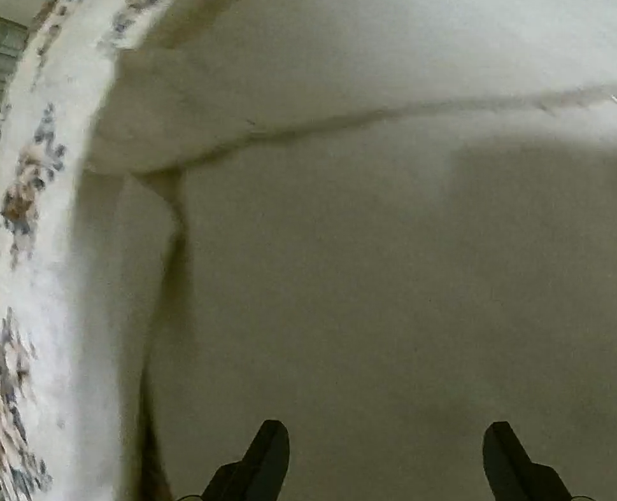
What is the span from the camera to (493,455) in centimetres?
8.1

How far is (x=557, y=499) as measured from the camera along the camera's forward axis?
0.056 meters

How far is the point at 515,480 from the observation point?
66 millimetres

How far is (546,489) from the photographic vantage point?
60mm

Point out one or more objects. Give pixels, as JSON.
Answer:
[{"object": "flowered bedspread", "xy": [19, 277]}]

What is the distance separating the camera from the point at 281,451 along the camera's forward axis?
10.1cm
